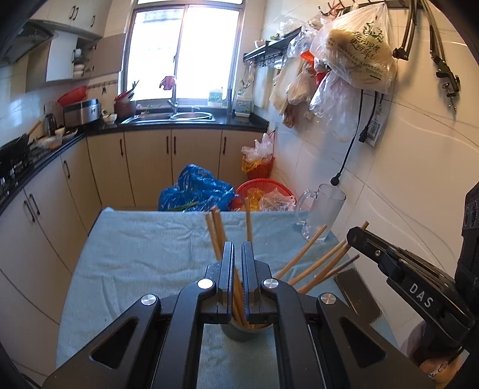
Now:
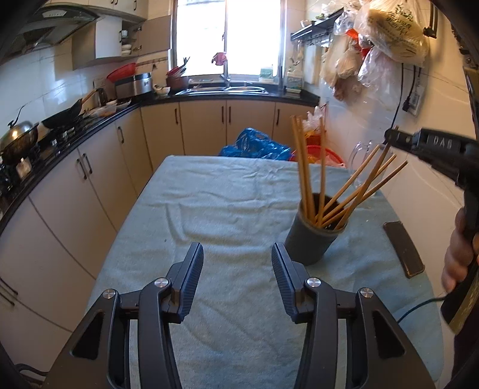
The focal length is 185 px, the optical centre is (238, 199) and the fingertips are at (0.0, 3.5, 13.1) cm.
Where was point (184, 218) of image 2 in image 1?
[119, 295]
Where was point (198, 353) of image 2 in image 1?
out of view
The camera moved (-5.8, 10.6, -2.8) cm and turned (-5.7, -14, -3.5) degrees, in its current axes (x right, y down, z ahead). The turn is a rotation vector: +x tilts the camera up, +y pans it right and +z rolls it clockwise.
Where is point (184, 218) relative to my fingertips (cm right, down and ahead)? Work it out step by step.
Same point in image 1: (119, 295)
Lens distortion: too large to triangulate
Depth ≈ 36.3 cm
Right of the camera ≈ -11.0 cm
Down from the camera ≈ 4.0 cm
From the fingertips = (right, down, depth) − fingertips = (-11.0, 4.0, 36.3) − (0.0, 3.5, 13.1) = (-11.0, 0.5, 23.2) cm
Would the fingertips close on that exact spot? no
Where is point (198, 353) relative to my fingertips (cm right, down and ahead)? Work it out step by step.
Same point in image 1: out of view, so can't triangulate
Depth ≈ 17.5 cm
Right of the camera ≈ -5.3 cm
Down from the camera ≈ 20.4 cm
From the fingertips = (right, down, depth) − fingertips = (-5.3, 20.4, 17.5) − (0.0, 3.5, 13.1) = (-5.3, 16.9, 4.4) cm
Would the fingertips close on that exact spot? no
